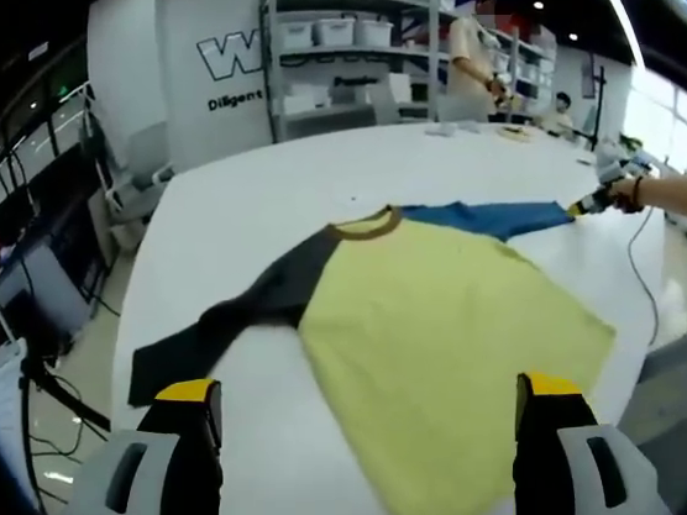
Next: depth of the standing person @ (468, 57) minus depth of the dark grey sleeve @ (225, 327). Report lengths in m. The standing person @ (468, 57) is farther by 0.766 m.
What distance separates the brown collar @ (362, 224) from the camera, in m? I'd say 0.439 m.
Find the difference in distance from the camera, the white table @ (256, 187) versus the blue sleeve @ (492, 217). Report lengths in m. I'd say 0.182 m.
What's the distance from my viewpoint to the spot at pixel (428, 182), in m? The depth is 0.574 m.
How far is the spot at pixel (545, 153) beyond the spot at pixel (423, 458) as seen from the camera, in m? By about 0.686 m.
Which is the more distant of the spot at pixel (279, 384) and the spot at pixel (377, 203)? The spot at pixel (377, 203), I'd say.
